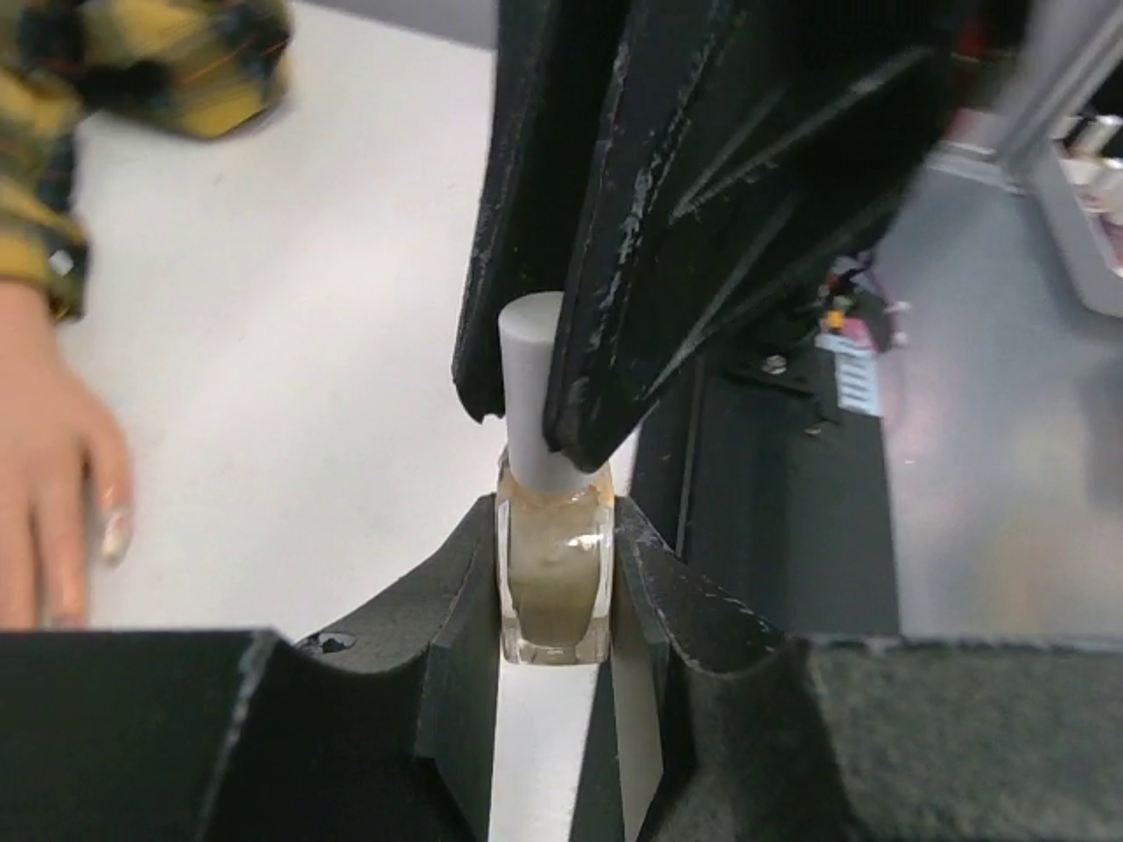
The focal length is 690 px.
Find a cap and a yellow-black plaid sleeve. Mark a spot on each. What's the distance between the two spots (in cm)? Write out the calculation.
Cap: at (529, 320), depth ≈ 10.4 cm
Yellow-black plaid sleeve: at (193, 69), depth ≈ 48.8 cm
Offset across the image ≈ 35.6 cm
Depth offset = 48.8 − 10.4 = 38.4 cm
Distance = √(offset across the image² + depth offset²) = √(35.6² + 38.4²) = 52.4 cm
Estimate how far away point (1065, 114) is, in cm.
66.0
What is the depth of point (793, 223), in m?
0.118
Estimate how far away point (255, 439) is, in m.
0.394
